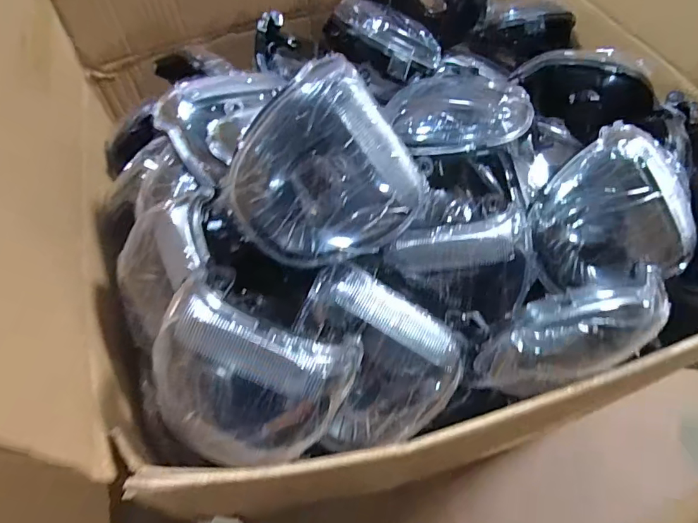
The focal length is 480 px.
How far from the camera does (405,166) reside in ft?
1.10

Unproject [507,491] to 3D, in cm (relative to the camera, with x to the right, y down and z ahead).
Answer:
(26.6, 38.7, 80.6)

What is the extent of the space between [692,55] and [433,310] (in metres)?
0.41

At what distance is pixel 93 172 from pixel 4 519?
1.051ft

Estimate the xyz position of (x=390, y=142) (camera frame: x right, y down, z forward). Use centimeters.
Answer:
(2.9, -8.3, 33.3)

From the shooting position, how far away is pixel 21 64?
1.193 feet

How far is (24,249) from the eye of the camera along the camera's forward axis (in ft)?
1.00

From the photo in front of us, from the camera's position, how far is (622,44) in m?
0.57

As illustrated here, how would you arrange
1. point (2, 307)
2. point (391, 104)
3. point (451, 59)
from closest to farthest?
point (2, 307), point (391, 104), point (451, 59)

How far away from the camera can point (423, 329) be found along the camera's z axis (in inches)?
13.84

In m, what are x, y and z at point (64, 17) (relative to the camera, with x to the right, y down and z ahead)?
(-0.284, -0.244, 0.478)

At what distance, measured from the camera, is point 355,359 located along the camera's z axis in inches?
12.66

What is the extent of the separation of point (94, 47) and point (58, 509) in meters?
0.47

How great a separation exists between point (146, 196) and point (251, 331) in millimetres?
210

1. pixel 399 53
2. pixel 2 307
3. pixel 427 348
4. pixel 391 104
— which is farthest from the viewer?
pixel 399 53

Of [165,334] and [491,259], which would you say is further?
[491,259]

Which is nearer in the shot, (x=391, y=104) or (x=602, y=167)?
(x=602, y=167)

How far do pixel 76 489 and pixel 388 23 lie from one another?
0.55 metres

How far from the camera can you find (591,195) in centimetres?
38.1

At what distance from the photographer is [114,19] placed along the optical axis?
0.51 m

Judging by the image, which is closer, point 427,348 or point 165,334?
point 165,334

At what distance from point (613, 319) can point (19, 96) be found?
0.45 m

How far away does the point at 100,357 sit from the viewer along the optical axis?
0.38m
